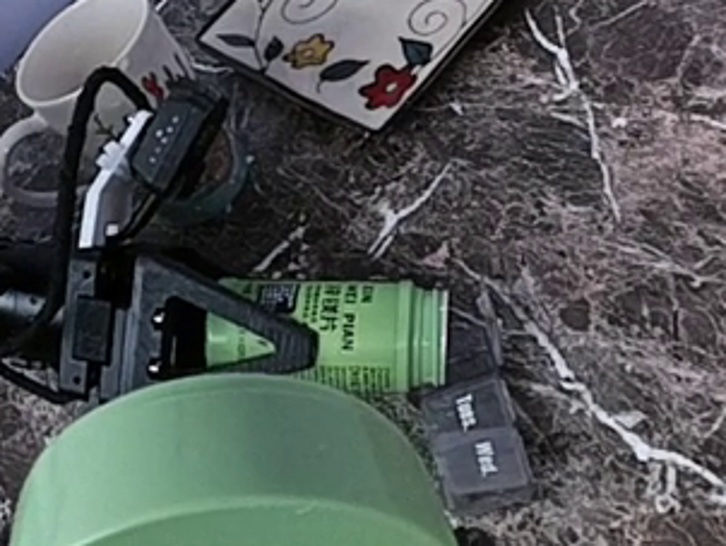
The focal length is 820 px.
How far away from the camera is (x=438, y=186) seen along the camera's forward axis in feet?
1.523

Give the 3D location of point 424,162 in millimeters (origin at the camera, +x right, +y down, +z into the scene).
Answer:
(36, -64, 476)

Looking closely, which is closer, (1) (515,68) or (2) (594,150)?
(2) (594,150)

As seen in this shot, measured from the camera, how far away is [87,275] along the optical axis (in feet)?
1.058

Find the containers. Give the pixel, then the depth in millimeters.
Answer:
[474, 441], 343 millimeters

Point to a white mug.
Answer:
(97, 58)

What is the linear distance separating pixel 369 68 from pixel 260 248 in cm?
13.7

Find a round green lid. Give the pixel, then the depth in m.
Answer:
[227,537], 0.074 m

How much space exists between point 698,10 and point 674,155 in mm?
107

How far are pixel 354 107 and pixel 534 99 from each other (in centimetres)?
11.1

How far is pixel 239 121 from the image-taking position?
0.554m

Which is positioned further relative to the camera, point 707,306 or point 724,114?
point 724,114

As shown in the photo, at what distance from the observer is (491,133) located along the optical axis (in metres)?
0.467

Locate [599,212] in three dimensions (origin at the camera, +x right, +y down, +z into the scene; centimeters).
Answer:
(12.3, -2.8, 41.5)

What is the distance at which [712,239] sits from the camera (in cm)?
38.3

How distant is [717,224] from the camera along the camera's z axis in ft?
1.263

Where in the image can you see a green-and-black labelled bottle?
(385, 335)

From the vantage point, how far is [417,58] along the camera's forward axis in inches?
19.82

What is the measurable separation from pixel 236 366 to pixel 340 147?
203mm

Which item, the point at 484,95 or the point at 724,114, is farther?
the point at 484,95

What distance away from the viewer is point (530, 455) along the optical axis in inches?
14.48
